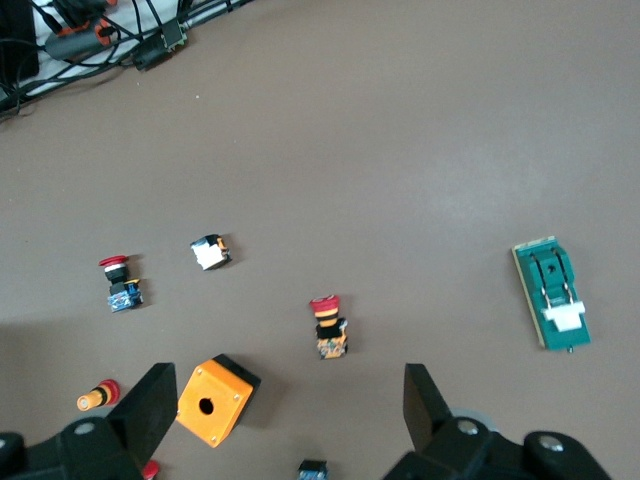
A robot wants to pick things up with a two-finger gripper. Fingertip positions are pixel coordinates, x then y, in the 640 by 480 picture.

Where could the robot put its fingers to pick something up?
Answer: [[125, 312], [127, 252]]

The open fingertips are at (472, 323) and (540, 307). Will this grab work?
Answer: No

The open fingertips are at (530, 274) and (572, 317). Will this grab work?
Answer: No

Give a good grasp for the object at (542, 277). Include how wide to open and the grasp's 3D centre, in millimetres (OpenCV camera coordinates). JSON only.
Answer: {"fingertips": [[519, 300], [580, 285]], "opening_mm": 65, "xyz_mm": [255, 55, 433]}

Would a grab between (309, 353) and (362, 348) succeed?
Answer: Yes

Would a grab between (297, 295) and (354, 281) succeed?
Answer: No

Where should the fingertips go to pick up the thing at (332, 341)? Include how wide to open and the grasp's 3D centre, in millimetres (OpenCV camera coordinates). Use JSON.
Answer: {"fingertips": [[311, 327], [355, 323]], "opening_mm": 59, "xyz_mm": [13, 105, 500]}

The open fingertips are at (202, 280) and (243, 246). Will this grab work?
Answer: Yes

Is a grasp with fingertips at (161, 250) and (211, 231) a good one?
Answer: No

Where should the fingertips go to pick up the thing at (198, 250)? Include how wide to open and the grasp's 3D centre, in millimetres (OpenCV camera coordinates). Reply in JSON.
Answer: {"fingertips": [[217, 221], [224, 280]], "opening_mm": 82, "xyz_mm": [-142, 9, 538]}

